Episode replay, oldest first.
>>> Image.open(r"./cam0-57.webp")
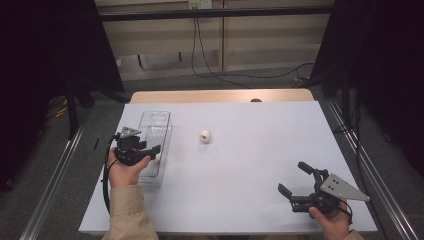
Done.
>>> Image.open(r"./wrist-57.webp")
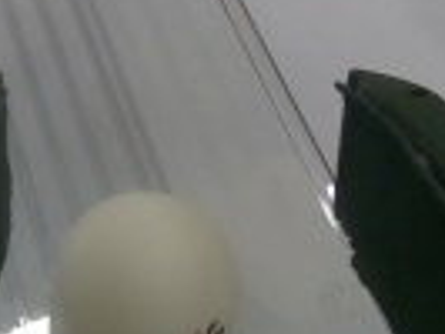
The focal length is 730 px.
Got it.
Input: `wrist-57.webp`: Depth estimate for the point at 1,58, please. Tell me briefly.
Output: The camera is 20.4 cm from the point at 1,58.
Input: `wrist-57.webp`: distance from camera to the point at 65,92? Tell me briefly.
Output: 20.5 cm from the camera.
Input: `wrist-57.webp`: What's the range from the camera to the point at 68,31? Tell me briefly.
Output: About 21.3 cm from the camera.
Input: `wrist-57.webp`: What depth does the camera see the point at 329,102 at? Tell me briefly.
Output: Close to 22.5 cm.
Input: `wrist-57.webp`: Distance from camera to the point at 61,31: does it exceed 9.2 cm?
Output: yep
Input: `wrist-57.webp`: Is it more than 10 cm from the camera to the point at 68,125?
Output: yep
